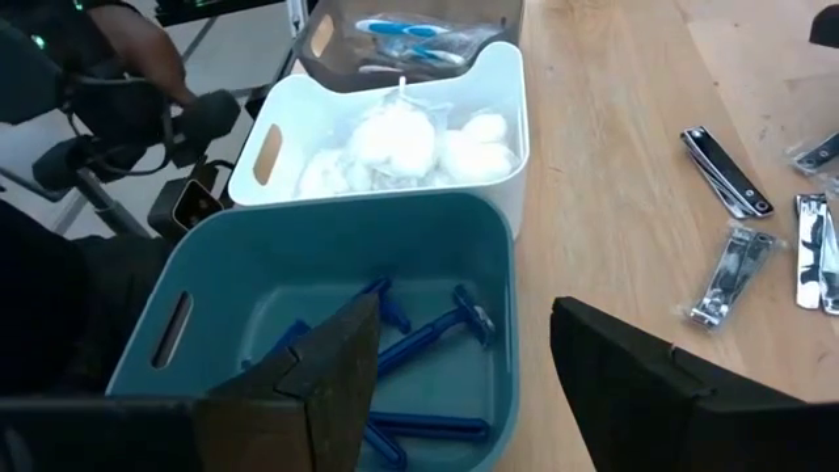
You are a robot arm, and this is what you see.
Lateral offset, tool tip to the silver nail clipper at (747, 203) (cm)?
Right by 20.2 centimetres
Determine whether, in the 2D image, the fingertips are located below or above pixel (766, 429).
Above
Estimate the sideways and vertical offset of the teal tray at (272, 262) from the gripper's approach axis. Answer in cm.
Left by 11.6 centimetres and down by 6.6 centimetres
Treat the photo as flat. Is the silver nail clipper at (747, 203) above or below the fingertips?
Above
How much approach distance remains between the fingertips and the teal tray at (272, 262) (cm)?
Roughly 17.6 centimetres
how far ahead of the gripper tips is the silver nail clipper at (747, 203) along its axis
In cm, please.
Roughly 16.8 centimetres
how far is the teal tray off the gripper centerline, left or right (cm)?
Left by 11.6 centimetres
